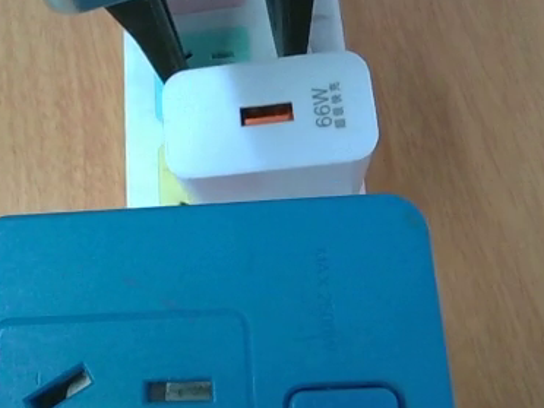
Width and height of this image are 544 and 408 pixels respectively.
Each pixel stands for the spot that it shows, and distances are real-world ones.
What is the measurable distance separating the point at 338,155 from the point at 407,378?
0.244 ft

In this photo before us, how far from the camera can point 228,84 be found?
0.140 m

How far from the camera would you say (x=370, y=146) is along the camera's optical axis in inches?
5.28

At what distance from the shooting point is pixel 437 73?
0.231 metres

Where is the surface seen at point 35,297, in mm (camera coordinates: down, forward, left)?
(12, 68, 29)

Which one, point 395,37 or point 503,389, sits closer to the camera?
point 503,389

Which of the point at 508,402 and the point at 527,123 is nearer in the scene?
the point at 508,402

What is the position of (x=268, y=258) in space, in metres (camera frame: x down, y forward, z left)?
(0.007, 0.070, 0.001)

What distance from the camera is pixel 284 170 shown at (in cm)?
13.5

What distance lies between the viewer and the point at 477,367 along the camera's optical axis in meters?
0.198

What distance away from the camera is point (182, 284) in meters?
0.069

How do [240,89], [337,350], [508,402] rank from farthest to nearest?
[508,402], [240,89], [337,350]

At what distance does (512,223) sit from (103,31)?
0.178 meters

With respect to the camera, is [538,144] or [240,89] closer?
[240,89]

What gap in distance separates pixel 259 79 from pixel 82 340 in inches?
3.50

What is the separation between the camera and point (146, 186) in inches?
7.42

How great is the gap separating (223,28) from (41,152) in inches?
3.49

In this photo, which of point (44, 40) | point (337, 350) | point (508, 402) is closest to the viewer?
point (337, 350)

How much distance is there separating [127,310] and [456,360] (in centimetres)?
15.8

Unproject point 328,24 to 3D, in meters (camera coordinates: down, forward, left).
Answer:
(-0.062, 0.203, -0.019)

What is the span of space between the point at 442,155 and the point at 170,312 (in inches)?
6.81

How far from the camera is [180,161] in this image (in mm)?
135

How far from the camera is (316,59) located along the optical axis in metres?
0.141
